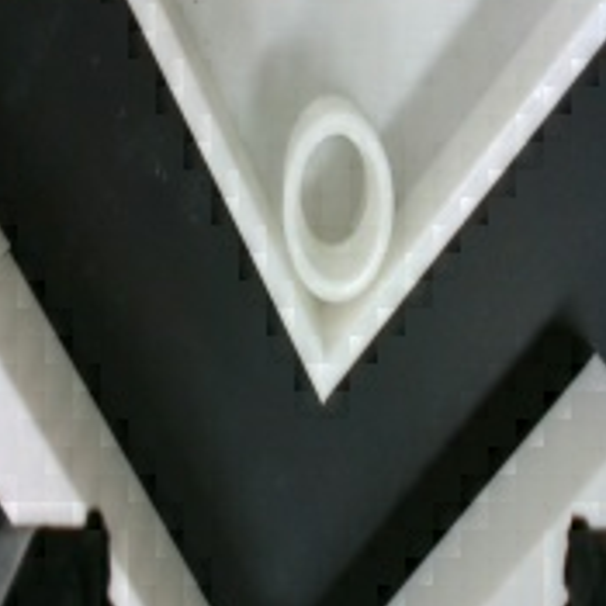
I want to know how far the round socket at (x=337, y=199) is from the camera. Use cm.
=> 17.2cm
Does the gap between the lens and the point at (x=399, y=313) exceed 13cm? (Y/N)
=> Y
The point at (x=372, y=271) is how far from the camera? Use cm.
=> 15.3cm
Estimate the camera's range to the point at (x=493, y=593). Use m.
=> 0.186m
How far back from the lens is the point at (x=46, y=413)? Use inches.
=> 6.7in
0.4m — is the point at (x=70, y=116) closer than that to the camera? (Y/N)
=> Y
